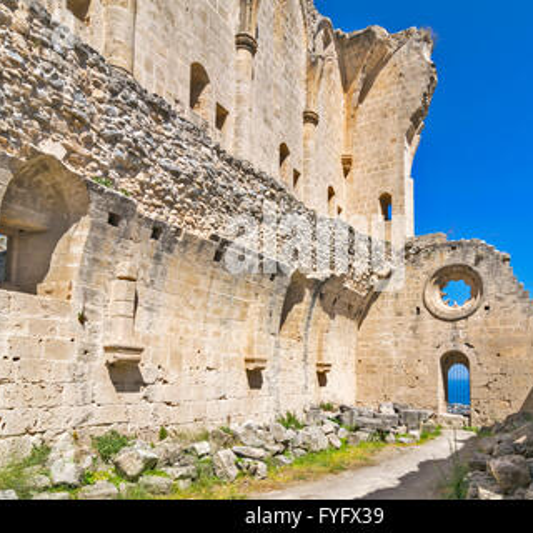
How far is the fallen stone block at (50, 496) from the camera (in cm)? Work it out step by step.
Opposite edges: (32, 496), (70, 496)
Physical size: about 35.4 cm
Apparent size = 70 - 32 = 38 px
Focal length: about 590 px
Depth = focal length * physical size / apparent size = 590 * 35.4 / 38 = 549.6 cm
